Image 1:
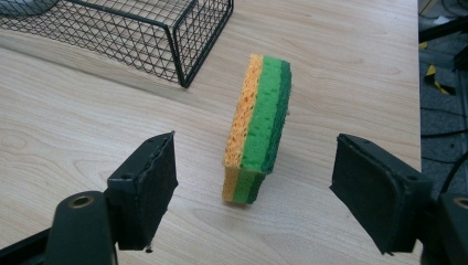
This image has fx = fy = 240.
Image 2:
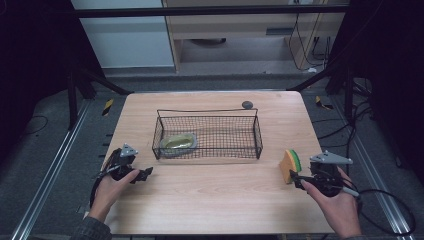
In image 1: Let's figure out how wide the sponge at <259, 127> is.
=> 2.6 cm.
